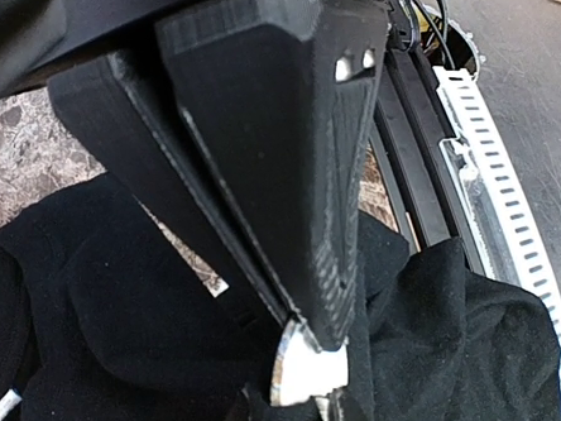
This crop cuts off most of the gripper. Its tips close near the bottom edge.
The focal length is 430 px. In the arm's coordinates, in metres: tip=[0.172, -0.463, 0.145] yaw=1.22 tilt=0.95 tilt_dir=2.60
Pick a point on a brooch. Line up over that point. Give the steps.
Brooch: at (305, 376)
Going straight down, the gripper lands at: (232, 398)
Error right in the image ≈ -0.001 m
Error up in the image ≈ 0.007 m
Image right, in the arm's axes = (cos(yaw), sin(yaw)) = (cos(1.22), sin(1.22)) = (0.344, 0.939)
Image up, in the arm's axes = (-sin(yaw), cos(yaw)) = (-0.939, 0.344)
Move = error right × image right + error up × image up = -0.001 × (0.344, 0.939) + 0.007 × (-0.939, 0.344) = (-0.007, 0.001) m
Target = tip + move = (0.172, -0.463) + (-0.007, 0.001) = (0.165, -0.462) m
Length of the move = √((-0.007)² + 0.001²) = 0.007 m
Lined up already (within 0.02 m)? 0.007 < 0.02, so yes
